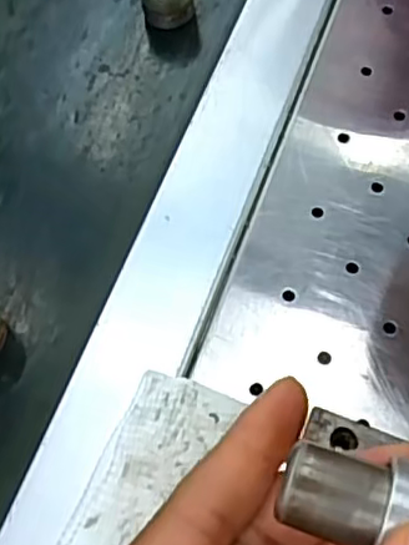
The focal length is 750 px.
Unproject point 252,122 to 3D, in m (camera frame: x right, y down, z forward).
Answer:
(0.021, -0.064, 0.320)

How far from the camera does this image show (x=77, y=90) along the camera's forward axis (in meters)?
0.34

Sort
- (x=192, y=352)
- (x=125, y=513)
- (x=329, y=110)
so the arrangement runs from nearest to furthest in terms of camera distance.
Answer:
(x=125, y=513)
(x=192, y=352)
(x=329, y=110)

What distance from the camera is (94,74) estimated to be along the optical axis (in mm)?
345

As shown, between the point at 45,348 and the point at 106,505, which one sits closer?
the point at 106,505

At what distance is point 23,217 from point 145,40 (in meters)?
0.11

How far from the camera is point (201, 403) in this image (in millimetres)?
263

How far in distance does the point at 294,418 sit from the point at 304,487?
0.03 meters

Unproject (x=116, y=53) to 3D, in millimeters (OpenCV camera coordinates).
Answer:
(-41, -103, 348)

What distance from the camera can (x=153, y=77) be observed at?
13.38 inches

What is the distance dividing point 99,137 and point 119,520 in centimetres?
16.1

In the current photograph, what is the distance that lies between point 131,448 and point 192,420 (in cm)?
2.3

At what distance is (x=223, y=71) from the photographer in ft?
1.09

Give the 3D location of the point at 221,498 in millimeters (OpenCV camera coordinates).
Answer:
(4, 52, 174)

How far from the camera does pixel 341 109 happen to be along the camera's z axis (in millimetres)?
532

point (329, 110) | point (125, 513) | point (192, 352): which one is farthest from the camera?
point (329, 110)

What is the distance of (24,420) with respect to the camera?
27.3 cm

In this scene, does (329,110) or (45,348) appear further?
(329,110)

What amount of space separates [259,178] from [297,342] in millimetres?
73

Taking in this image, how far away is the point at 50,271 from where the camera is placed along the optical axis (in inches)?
11.74

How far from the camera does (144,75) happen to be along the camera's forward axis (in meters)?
0.34

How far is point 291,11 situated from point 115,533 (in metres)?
0.24

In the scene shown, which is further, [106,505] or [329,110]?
[329,110]
